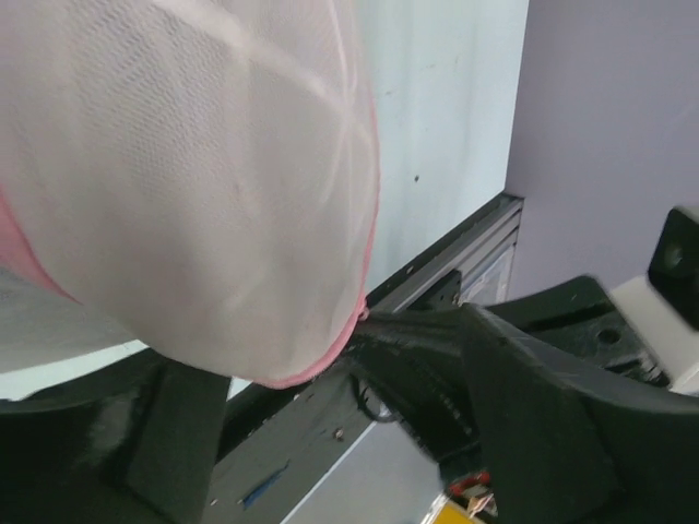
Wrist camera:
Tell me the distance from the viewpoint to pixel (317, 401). 35.8 centimetres
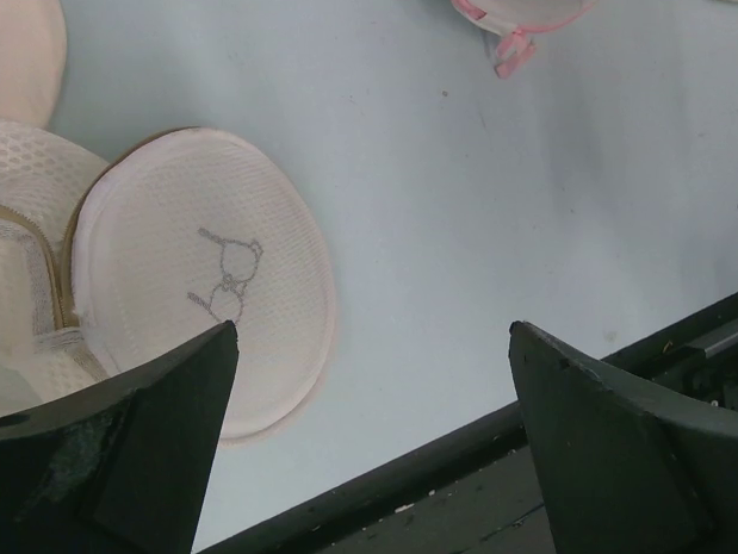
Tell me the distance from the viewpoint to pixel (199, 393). 11.8 centimetres
